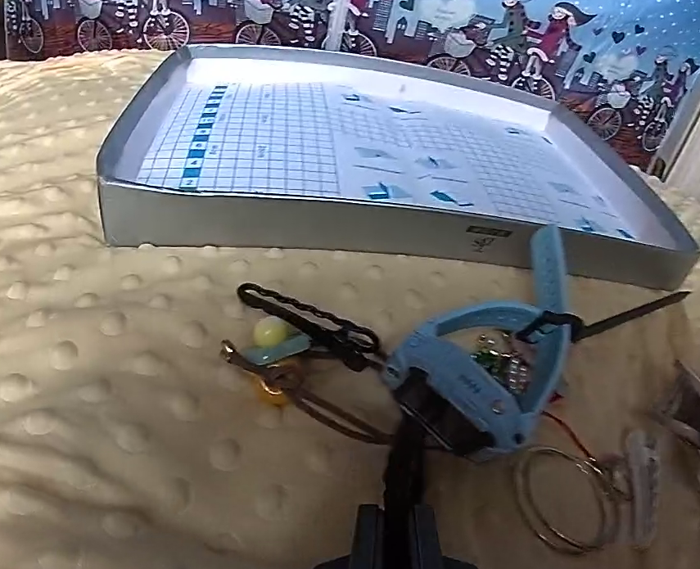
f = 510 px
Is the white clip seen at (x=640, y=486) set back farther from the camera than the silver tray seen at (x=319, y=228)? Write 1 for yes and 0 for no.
0

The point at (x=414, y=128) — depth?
37.6 cm

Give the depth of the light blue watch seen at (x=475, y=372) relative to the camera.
16.0 cm

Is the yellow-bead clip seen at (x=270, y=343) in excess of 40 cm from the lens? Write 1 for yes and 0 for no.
0

